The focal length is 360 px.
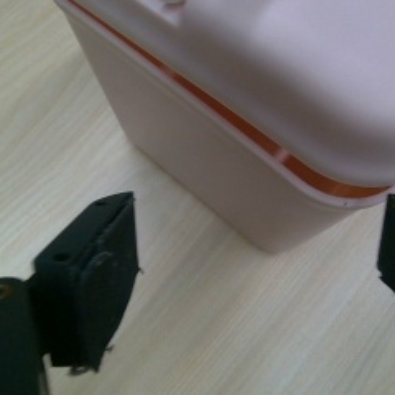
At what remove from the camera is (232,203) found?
0.19 meters

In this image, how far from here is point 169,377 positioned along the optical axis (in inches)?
8.25

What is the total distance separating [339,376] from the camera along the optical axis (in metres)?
0.20

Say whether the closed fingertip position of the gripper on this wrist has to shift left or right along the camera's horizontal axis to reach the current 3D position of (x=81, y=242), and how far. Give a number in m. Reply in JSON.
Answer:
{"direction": "left", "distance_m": 0.043}

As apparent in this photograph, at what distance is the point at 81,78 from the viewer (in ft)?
0.90

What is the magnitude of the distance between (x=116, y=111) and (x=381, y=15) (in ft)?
0.51

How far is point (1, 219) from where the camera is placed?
0.24 meters

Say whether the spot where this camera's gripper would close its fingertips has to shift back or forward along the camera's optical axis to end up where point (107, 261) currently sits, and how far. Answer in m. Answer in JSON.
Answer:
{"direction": "back", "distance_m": 0.032}

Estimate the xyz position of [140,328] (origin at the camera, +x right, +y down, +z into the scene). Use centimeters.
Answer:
(-3.4, 7.9, 21.8)

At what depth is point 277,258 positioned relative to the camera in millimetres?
228

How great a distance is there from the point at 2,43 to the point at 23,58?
22 millimetres

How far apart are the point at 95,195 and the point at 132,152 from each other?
0.04 meters

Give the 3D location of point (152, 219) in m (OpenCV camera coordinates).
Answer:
(-0.029, 0.015, 0.238)

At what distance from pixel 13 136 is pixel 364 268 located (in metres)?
0.26

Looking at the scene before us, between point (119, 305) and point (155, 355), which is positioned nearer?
point (119, 305)

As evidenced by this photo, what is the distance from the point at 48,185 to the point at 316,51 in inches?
8.21

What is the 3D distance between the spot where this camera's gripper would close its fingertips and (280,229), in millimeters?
62

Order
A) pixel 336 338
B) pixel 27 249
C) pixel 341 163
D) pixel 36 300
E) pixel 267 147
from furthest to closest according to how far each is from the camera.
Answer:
pixel 27 249 > pixel 336 338 > pixel 267 147 > pixel 341 163 > pixel 36 300

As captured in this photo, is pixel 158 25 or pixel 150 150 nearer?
pixel 158 25

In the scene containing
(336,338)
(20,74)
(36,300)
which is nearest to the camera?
(36,300)

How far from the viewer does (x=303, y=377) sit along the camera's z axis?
0.21 meters

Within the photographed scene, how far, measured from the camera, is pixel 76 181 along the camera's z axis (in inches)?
9.76

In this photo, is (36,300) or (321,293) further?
(321,293)

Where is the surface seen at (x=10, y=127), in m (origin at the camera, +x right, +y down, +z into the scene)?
(-0.131, -0.049, 0.262)

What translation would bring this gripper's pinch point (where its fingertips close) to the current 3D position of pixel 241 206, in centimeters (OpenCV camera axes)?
(0.4, -0.3, 7.0)

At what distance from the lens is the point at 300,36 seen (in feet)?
0.29

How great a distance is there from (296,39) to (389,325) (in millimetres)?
197
